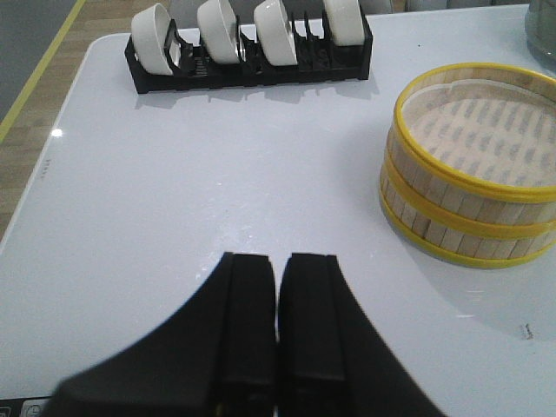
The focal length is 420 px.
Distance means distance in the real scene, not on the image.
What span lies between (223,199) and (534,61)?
603mm

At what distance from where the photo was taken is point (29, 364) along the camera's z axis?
0.431m

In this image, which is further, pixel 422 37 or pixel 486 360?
pixel 422 37

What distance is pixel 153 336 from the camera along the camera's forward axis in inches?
2.98

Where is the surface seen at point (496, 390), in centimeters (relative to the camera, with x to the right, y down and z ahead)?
(20.0, 18.5, 39.4)

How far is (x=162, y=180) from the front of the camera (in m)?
0.598

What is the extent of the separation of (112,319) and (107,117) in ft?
1.196

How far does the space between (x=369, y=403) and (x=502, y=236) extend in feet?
1.404

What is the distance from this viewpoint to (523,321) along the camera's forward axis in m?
0.436

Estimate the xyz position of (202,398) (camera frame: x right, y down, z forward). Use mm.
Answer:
(-11, 30, 61)

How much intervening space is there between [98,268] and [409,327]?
355 millimetres

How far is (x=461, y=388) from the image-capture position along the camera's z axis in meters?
0.397

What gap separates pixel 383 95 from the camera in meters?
0.708

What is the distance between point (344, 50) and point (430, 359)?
510mm

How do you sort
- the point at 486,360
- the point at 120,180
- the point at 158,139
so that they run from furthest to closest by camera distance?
1. the point at 158,139
2. the point at 120,180
3. the point at 486,360

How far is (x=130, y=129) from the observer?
676 mm

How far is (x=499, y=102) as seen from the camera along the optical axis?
533mm

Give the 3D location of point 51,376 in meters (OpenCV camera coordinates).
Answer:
(-0.223, 0.184, 0.422)

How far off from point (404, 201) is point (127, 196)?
361 millimetres

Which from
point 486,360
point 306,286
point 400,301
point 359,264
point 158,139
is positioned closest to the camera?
point 306,286

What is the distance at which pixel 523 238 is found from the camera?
0.438 m

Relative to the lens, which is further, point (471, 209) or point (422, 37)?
point (422, 37)

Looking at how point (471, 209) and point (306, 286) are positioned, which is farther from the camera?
point (471, 209)
